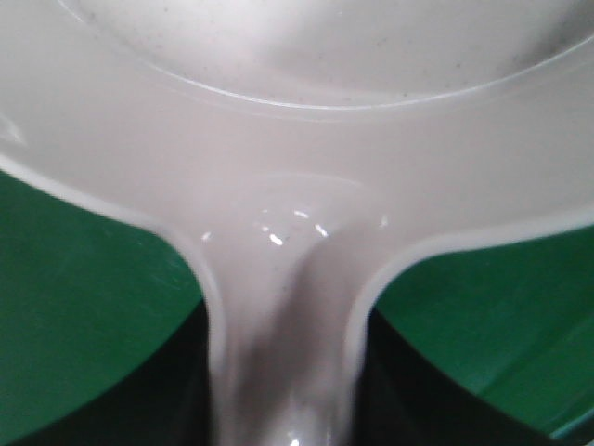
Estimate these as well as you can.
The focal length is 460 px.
Find the depth of the surface at (x=301, y=217). approx. 11.1 centimeters
Find the depth of the surface at (x=101, y=357). approx. 23.1 centimeters
Find the depth of the surface at (x=333, y=421). approx. 9.0 centimeters
